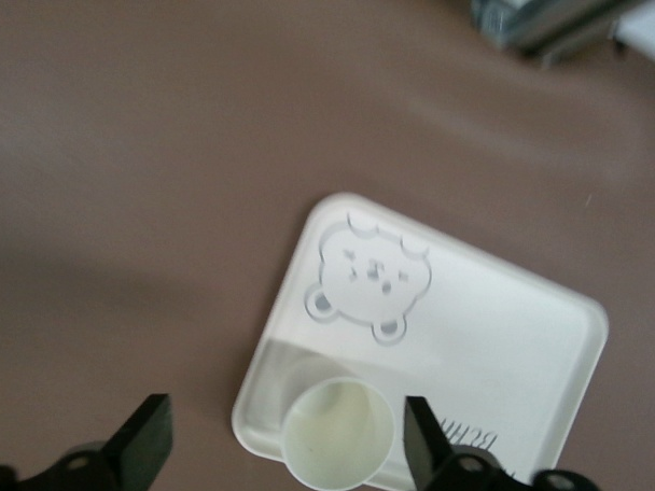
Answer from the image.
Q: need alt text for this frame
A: A white cup on a white tray with a cartoon bear drawing, on a brown surface with dark gripper fingers in front.
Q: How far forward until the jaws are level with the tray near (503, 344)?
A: 8.4 inches.
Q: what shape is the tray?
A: Rectangle with rounded corners
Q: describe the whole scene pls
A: A white tray with a line-drawn bear face lies on a plain brown surface, with a white cup at its near edge. Two black gripper fingers reach in from the bottom of the frame. A blurry grey and metallic object is partly visible in the top right corner.
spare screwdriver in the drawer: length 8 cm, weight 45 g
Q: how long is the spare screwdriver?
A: The spare screwdriver is 8 cm long.
